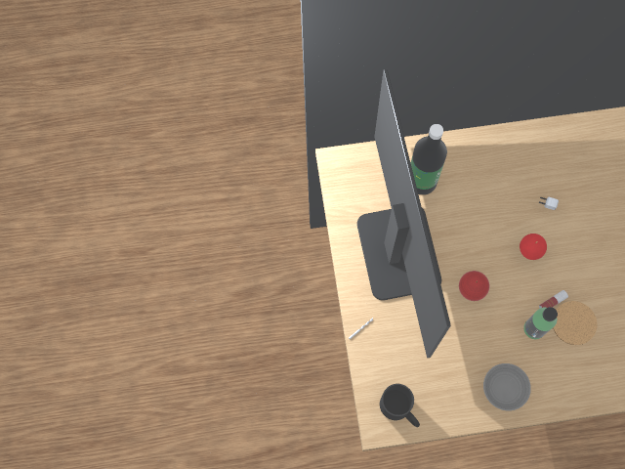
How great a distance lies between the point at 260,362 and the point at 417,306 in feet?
3.732

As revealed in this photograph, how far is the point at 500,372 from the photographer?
6.860 feet

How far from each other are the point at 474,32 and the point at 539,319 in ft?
2.162

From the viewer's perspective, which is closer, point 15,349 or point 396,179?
point 396,179

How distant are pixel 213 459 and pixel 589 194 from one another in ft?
4.906

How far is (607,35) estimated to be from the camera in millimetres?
2140

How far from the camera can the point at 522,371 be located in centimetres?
207.5

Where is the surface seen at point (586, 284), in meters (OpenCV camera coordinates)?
(0.654, 0.120, 2.160)

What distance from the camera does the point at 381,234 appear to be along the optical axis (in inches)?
86.39

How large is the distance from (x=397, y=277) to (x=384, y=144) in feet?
1.067

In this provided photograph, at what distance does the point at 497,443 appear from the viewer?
9.723ft

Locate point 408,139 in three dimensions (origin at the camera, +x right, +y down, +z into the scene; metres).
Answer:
(0.243, -0.240, 2.281)

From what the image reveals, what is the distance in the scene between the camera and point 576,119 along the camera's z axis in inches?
90.27

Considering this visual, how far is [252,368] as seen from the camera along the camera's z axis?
304.7 cm

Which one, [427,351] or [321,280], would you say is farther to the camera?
[321,280]

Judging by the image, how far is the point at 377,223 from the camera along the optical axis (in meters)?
2.203

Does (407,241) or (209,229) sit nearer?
(407,241)
